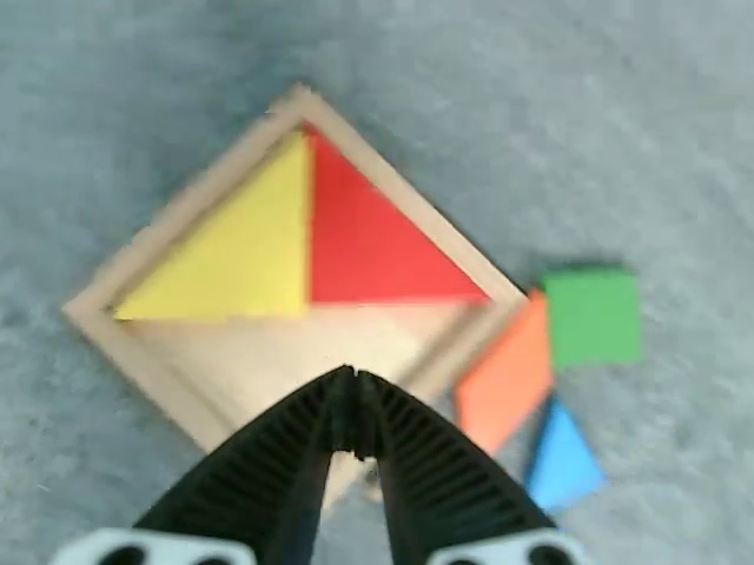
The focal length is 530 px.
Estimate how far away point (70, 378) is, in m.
0.197
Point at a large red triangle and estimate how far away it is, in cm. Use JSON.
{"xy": [370, 256], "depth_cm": 19.6}
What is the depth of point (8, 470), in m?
0.194
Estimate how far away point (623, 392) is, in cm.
20.7
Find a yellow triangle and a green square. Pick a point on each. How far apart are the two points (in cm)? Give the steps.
Yellow triangle: pixel (242, 265), depth ≈ 19.3 cm
Green square: pixel (593, 303), depth ≈ 19.9 cm
Gap in the image plane ≈ 13.0 cm
Depth gap = 19.9 - 19.3 = 0.6 cm
Total distance = sqrt(gap in the image plane^2 + depth gap^2) = sqrt(13.0^2 + 0.6^2) = 13.0 cm
